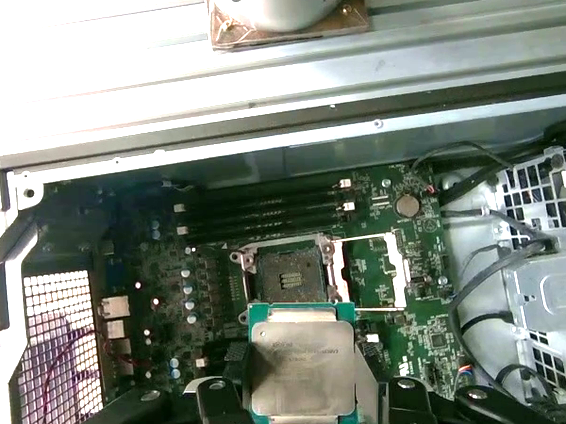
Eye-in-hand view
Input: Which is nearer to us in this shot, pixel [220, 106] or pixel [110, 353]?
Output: pixel [110, 353]
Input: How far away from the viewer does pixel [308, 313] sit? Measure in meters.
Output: roughly 0.161 m
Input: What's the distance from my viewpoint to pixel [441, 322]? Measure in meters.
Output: roughly 0.332 m
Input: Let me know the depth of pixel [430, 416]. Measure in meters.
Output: roughly 0.096 m
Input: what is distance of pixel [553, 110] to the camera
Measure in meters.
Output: roughly 0.246 m
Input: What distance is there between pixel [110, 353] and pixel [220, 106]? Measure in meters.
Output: roughly 0.247 m
